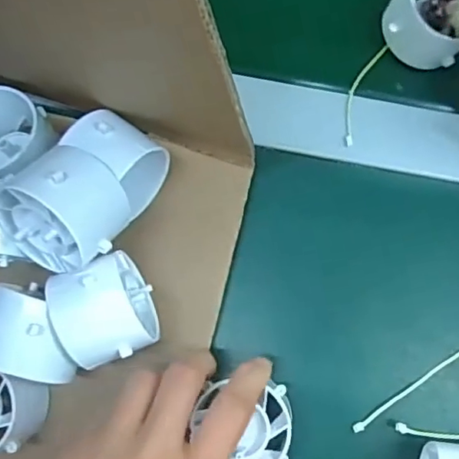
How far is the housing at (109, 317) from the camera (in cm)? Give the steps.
Opposite edges: (51, 327), (151, 287)
Real size ≈ 5.2 cm
Apparent size = √((151 - 51)² + (327 - 287)²) = 108 px
Focal length ≈ 550 px
Depth = focal length × real size / apparent size = 550 × 5.2 / 108 = 26.5 cm
